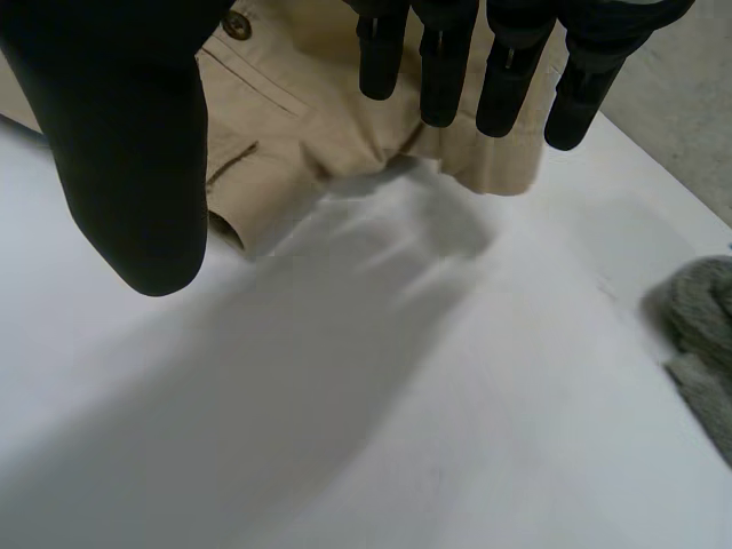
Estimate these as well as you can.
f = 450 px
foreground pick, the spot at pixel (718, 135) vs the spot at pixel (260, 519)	spot at pixel (260, 519)
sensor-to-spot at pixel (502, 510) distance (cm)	17.7
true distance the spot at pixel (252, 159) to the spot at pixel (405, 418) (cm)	13.3
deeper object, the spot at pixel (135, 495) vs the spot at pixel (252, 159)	spot at pixel (252, 159)
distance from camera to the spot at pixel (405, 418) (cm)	18.2
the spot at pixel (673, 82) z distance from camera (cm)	55.1
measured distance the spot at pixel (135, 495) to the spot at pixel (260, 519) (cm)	3.7
